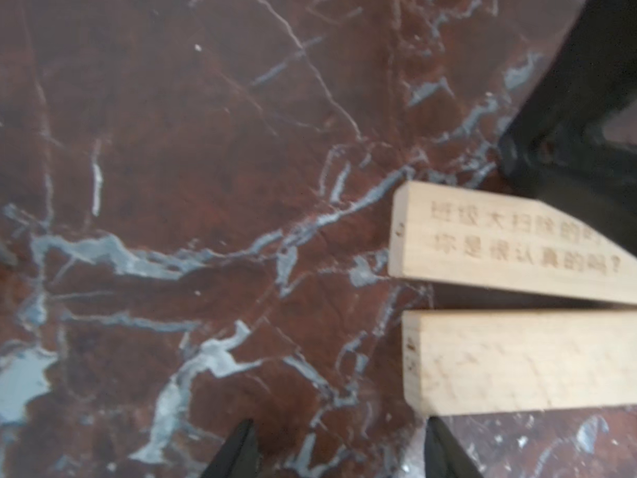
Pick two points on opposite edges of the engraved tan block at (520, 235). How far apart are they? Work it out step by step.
Actual size ≈ 2.5 cm
Opposite edges: (514, 292), (525, 199)
Apparent size = √((525 - 514)² + (292 - 199)²) = 94 px
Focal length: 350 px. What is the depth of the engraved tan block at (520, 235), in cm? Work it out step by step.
Depth = focal length · actual size / apparent size = 350 · 2.5 / 94 = 9.3 cm
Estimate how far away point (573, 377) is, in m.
0.098
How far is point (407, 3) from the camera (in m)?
0.118
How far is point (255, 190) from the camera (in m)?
0.105
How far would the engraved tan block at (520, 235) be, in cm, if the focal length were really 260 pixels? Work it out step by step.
Depth = focal length · actual size / apparent size = 260 · 2.5 / 94 = 6.9 cm
